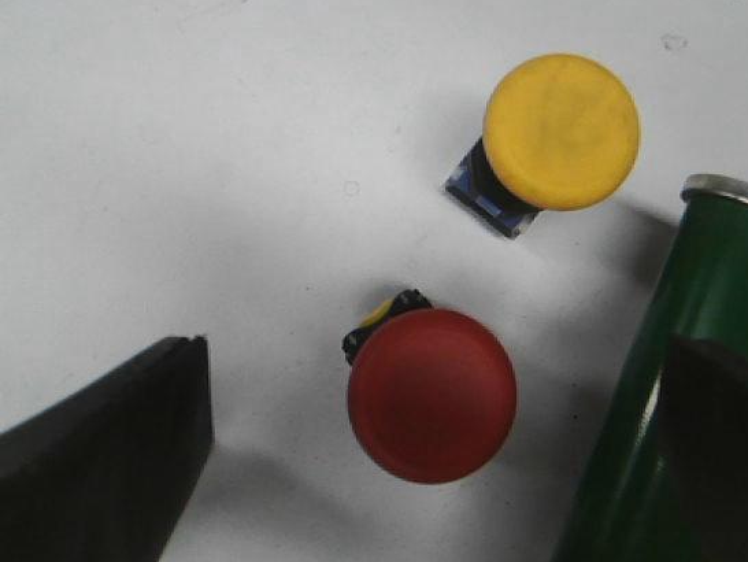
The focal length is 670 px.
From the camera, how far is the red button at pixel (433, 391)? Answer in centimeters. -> 15.1 centimeters.
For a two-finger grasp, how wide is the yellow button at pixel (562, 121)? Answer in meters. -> 0.038 meters.
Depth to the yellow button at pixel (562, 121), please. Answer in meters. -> 0.162 meters.
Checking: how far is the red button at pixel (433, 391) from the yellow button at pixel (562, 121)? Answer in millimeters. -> 70 millimeters.
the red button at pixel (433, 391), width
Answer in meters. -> 0.038 meters.
